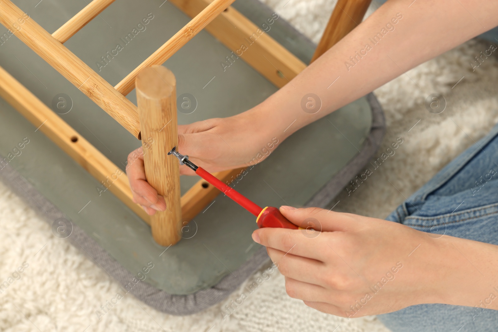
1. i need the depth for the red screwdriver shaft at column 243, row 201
about 50.9 cm
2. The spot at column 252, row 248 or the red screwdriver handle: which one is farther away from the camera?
the spot at column 252, row 248
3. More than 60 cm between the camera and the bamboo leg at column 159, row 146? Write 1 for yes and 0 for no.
0
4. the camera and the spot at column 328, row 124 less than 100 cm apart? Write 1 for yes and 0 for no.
1
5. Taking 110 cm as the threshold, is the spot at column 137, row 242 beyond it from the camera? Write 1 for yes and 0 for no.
0
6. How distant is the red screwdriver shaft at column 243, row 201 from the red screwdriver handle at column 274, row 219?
about 2.8 cm
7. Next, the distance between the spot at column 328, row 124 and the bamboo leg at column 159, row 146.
about 32.3 cm
